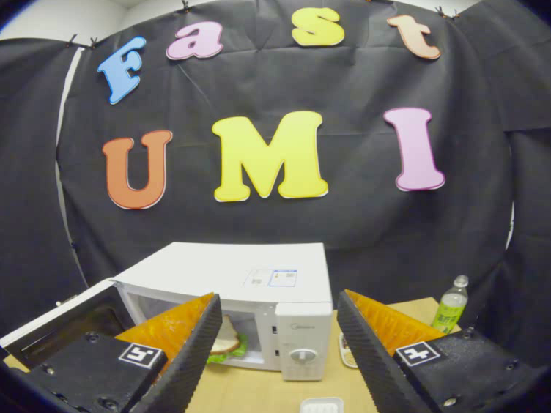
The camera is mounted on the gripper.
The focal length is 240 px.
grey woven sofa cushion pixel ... No grey woven sofa cushion in this image
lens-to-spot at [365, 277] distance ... 0.713 m
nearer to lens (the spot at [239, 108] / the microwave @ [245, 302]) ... The microwave @ [245, 302]
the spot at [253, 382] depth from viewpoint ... 0.359 m
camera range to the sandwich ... 0.426 m
